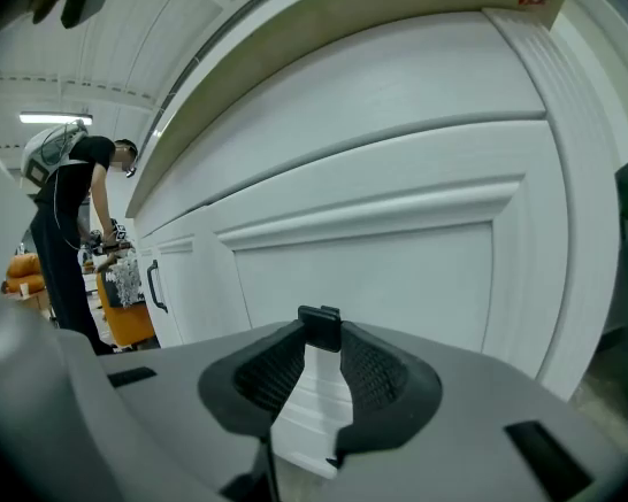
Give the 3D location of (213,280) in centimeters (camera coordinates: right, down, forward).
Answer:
(-11.3, 3.5, 18.4)

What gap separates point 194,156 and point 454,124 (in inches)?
9.93

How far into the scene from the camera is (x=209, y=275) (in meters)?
0.19

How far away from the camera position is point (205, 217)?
17.2cm

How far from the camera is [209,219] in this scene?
0.17m

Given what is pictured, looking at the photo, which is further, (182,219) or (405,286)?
(182,219)

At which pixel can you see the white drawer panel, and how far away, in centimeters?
[397, 273], 8.9 centimeters

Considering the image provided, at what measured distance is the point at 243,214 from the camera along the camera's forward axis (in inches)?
5.37

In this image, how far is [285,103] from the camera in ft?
0.33

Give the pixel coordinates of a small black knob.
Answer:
(320, 329)

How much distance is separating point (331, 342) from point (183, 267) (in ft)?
0.78

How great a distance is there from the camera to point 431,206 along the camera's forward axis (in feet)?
0.23

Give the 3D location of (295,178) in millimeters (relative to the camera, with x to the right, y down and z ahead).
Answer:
(-13, -46, 106)

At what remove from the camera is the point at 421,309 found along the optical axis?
0.09 m

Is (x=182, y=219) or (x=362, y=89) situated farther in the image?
(x=182, y=219)

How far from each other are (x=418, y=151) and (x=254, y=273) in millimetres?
143

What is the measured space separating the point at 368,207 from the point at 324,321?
7.8 centimetres

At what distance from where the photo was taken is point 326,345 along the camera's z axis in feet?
0.38

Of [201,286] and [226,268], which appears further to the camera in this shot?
[201,286]
